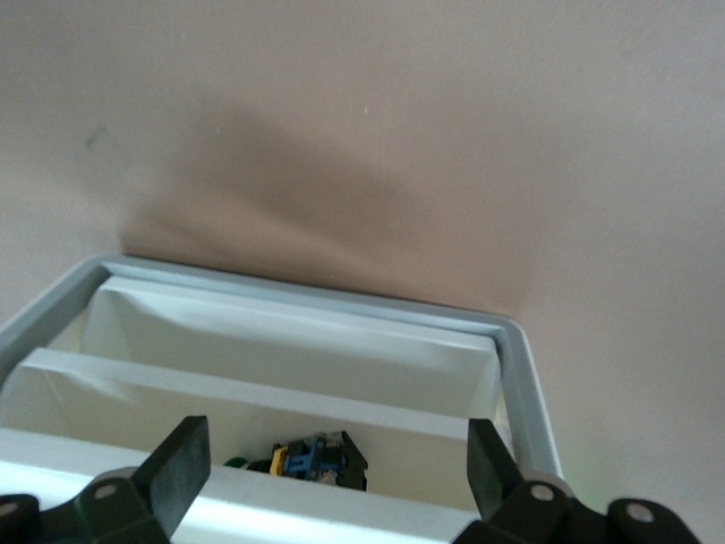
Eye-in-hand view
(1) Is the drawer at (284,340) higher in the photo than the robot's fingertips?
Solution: Yes.
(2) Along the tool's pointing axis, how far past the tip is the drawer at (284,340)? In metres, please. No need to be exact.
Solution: About 0.12 metres.
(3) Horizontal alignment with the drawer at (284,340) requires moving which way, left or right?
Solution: Left.
